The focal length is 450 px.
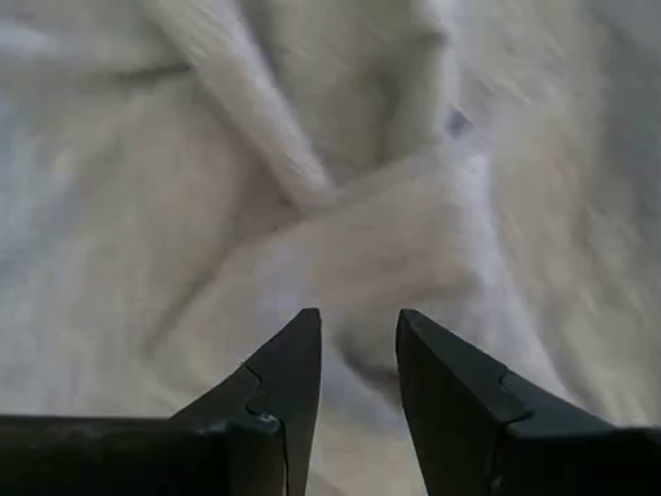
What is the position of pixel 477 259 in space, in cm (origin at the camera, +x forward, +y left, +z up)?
(12.9, -4.1, -0.3)

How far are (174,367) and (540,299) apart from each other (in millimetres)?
115

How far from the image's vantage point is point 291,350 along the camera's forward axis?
79mm

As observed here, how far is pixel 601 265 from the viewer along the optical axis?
0.152 m

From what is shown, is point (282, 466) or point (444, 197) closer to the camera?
point (282, 466)

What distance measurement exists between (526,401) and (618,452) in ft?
0.085

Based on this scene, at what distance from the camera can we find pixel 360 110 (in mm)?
137

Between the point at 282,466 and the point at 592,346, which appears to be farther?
the point at 592,346

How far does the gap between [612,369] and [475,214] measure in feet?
0.238

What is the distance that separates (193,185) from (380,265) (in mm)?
59

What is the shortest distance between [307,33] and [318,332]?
0.294ft

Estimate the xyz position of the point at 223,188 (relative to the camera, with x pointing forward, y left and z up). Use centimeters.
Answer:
(12.8, 3.1, 1.7)

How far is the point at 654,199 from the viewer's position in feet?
0.511

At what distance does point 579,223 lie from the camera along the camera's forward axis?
151 millimetres

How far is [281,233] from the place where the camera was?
0.423 feet

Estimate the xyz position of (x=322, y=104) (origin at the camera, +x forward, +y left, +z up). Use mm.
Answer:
(135, 3, 44)

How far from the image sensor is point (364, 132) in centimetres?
13.7

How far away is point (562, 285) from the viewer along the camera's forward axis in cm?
14.8

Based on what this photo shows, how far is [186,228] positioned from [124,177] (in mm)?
23

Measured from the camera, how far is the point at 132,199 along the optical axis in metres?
0.125

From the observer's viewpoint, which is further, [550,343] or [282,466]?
[550,343]
